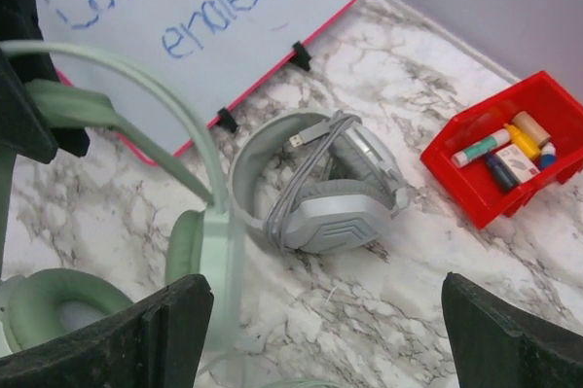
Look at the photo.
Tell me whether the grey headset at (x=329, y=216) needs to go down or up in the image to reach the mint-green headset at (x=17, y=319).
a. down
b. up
a

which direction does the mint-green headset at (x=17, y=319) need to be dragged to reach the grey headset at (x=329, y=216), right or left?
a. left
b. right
b

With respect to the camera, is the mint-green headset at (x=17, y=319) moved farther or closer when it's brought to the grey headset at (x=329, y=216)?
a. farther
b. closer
a

